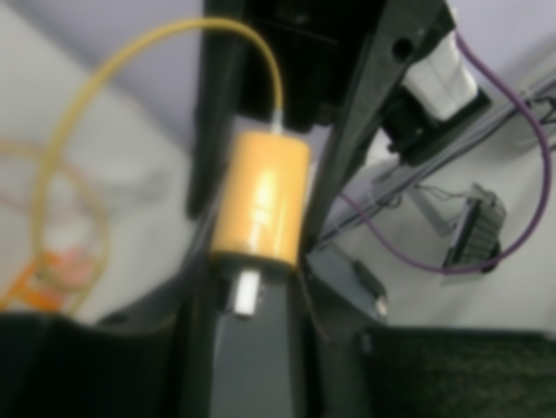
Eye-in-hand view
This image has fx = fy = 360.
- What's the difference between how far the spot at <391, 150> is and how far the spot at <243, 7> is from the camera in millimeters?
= 347
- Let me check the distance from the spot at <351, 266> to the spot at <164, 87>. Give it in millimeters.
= 657
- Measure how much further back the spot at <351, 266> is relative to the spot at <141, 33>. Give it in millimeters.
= 317
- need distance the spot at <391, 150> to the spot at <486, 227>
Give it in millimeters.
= 387
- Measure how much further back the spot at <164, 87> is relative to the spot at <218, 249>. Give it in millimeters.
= 641
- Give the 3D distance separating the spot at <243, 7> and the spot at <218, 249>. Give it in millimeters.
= 87
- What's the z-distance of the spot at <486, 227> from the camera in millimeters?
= 727
